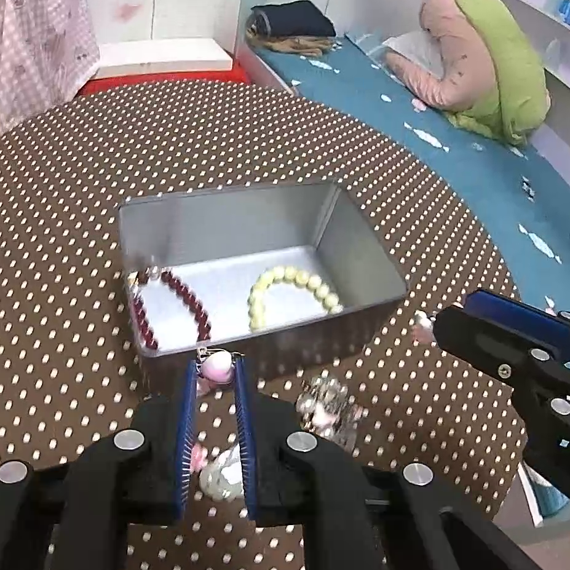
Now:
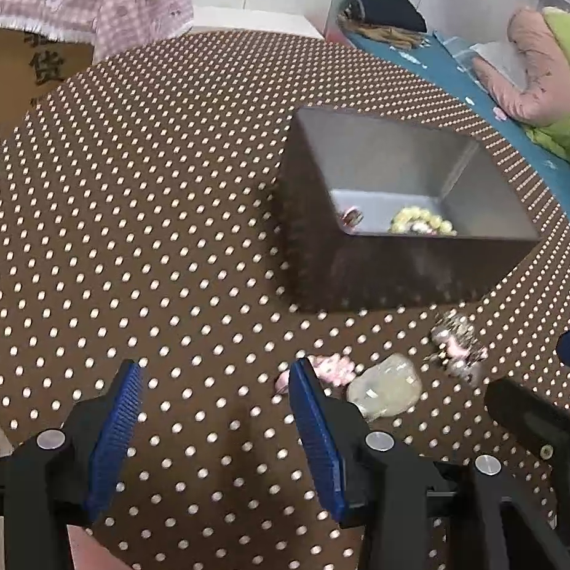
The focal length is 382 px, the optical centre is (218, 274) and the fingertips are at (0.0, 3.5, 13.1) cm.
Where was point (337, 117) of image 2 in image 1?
[169, 202]
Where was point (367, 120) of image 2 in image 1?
[205, 196]
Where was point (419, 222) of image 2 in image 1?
[283, 283]
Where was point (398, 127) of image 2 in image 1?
[244, 194]
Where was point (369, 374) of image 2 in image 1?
[220, 459]
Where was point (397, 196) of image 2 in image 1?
[261, 256]
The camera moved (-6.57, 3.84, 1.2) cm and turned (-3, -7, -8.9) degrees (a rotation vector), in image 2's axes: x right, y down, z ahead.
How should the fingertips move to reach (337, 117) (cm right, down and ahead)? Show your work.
In image 1: (169, 202)
Lens distortion: too large to triangulate
Depth by eye ≈ 20.1 cm
Right of the camera ≈ 7.0 cm
Down from the camera ≈ -9.1 cm
Offset = (right, down, depth) - fingertips = (7.0, -9.1, 20.1) - (0.0, 3.5, 13.1) = (7.0, -12.6, 7.0) cm
Between the fingers? no
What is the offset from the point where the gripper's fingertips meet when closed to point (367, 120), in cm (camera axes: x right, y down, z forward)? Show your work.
In image 1: (205, 196)
Lens distortion: too large to triangulate
Depth by eye ≈ 20.3 cm
Right of the camera ≈ 8.9 cm
Down from the camera ≈ -9.2 cm
Offset = (right, down, depth) - fingertips = (8.9, -9.2, 20.3) - (0.0, 3.5, 13.1) = (8.9, -12.7, 7.2) cm
Between the fingers? no
